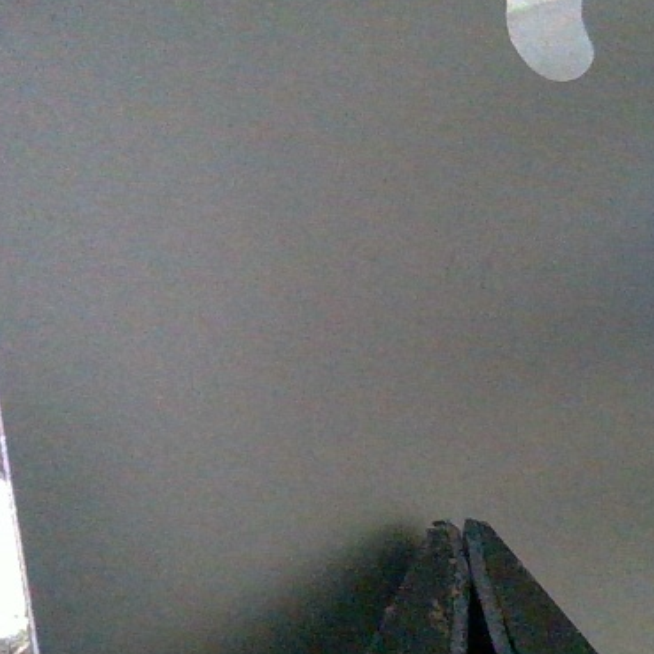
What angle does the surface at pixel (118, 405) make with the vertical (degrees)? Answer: 57 degrees
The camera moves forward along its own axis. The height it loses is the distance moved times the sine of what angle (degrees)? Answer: 80 degrees
